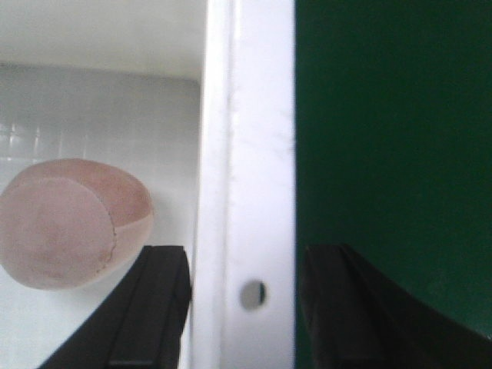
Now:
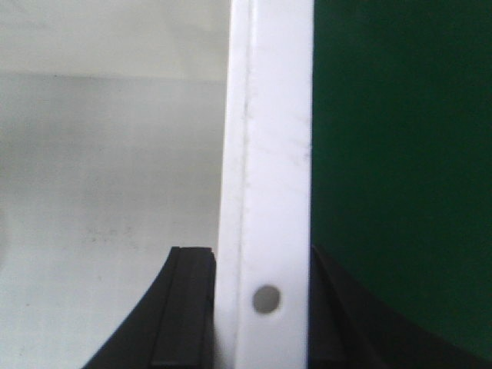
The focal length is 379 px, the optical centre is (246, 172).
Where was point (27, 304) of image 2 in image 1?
out of view
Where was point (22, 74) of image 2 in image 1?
out of view
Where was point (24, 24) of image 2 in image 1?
out of view
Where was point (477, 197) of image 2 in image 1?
[477, 172]
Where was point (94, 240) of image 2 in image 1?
out of view
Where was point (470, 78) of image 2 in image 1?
[482, 25]
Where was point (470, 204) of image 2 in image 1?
[469, 181]
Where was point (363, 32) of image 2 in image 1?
out of view
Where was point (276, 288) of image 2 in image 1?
moved
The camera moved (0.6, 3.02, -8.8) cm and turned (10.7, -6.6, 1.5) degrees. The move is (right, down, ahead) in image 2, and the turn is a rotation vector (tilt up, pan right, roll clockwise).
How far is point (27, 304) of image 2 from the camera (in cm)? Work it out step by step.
Match in image 1: out of view, so can't triangulate
Depth by eye ≈ 28.5 cm
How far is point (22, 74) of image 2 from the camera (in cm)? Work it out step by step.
Match in image 1: out of view, so can't triangulate
Depth by eye ≈ 31.8 cm
